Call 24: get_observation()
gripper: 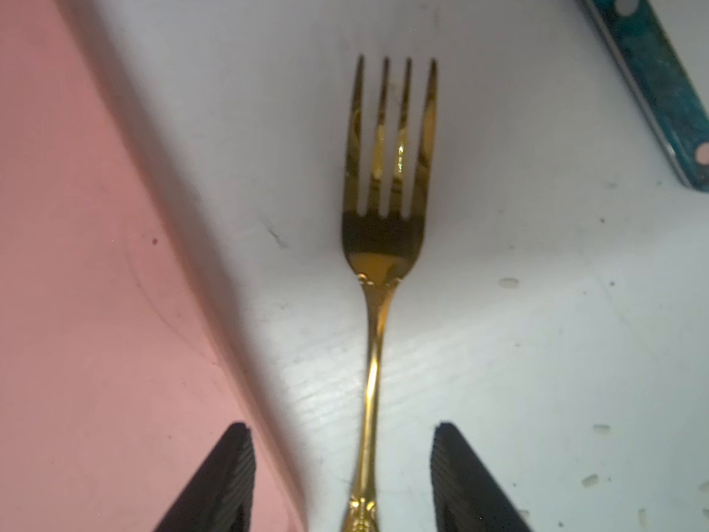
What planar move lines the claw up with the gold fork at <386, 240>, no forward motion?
I'd say 1cm right and 2cm up.
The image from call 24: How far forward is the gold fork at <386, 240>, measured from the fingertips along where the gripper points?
5cm in the pointing direction.
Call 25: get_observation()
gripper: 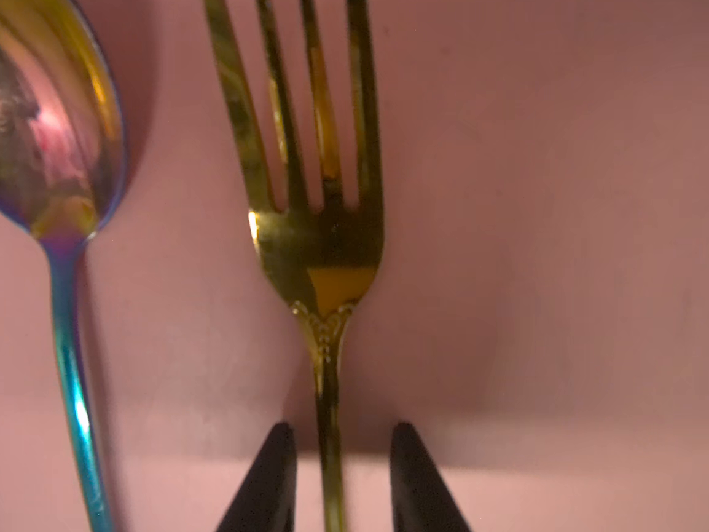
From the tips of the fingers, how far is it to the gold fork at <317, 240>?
My estimate: 5cm.
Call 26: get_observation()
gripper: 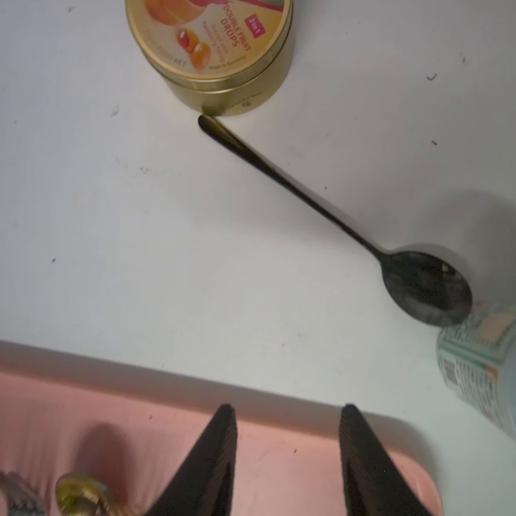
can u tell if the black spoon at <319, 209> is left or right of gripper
Should be right.
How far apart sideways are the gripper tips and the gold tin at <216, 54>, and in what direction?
4cm left, more or less.
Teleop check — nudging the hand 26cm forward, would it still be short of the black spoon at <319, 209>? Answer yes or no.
No
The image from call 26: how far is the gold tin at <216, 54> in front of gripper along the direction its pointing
I'd say 14cm.
